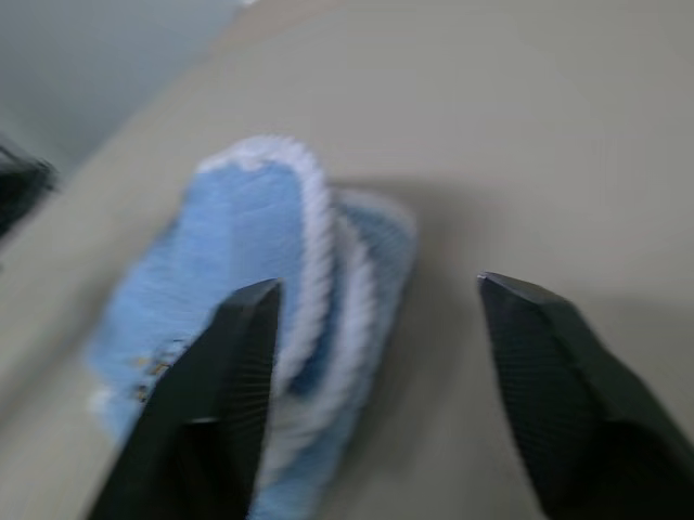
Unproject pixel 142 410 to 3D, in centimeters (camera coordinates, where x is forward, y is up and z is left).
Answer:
(6.3, -2.2, 2.9)

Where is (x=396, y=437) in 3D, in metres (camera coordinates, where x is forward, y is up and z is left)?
(0.117, -0.049, -0.015)

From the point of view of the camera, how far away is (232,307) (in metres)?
0.080

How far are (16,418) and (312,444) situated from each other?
25.3cm

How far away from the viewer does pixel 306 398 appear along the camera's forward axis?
0.386ft

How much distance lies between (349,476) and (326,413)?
0.021 m

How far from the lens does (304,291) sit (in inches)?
4.97

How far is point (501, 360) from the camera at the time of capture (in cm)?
8.9

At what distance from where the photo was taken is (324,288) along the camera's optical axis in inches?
4.88

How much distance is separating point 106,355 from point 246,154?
12.7 centimetres

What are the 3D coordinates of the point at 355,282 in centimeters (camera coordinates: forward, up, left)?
(12.6, -0.7, -0.4)

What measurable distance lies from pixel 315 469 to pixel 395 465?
2.2 cm

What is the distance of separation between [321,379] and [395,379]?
24 millimetres

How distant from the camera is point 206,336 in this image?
0.241 ft

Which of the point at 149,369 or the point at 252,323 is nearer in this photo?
the point at 252,323

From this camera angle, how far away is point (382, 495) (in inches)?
4.29

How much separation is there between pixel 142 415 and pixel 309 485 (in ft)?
0.226

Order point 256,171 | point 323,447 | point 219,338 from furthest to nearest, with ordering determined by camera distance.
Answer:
point 256,171 → point 323,447 → point 219,338

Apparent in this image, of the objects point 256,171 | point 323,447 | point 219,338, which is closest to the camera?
point 219,338

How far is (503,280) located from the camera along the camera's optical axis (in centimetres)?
9.4

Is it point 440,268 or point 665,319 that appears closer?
point 665,319

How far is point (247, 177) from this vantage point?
0.169 metres

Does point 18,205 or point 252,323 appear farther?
point 18,205
